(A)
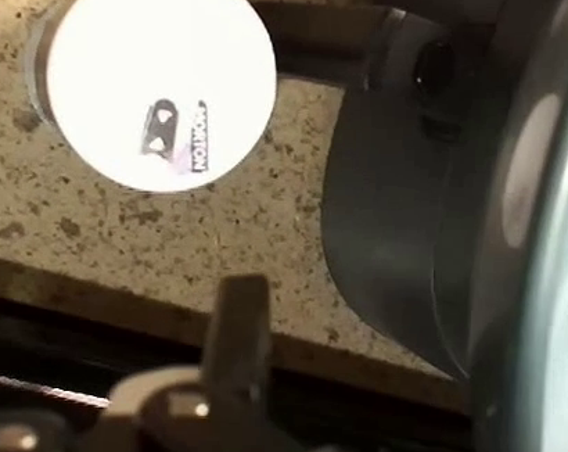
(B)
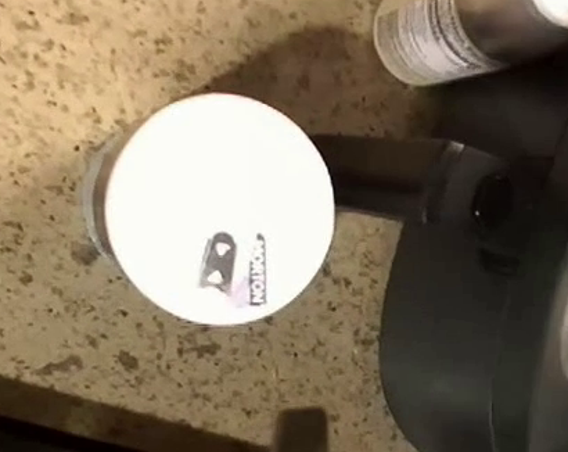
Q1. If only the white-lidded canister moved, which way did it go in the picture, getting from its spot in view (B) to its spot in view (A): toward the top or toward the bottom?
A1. toward the top

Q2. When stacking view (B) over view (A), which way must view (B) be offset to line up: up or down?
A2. up

